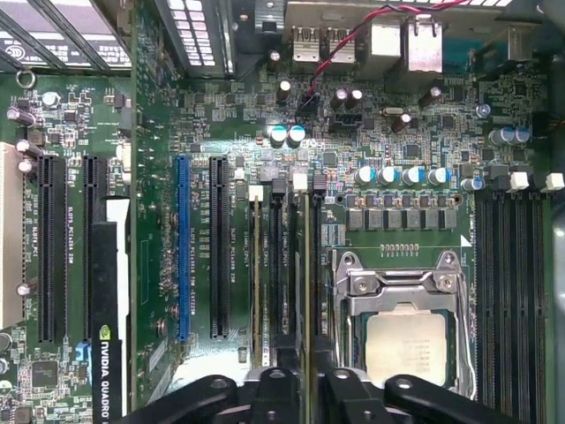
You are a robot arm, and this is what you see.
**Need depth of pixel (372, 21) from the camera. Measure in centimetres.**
15.9 cm.

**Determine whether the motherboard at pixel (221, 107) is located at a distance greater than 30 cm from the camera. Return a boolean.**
false

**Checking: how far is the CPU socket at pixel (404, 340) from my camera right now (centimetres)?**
It's 18.0 cm away.

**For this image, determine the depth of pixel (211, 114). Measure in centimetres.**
18.1 cm from the camera.

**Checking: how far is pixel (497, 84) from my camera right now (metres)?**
It's about 0.195 m away.

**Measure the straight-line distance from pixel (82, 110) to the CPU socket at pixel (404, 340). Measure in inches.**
8.0 in

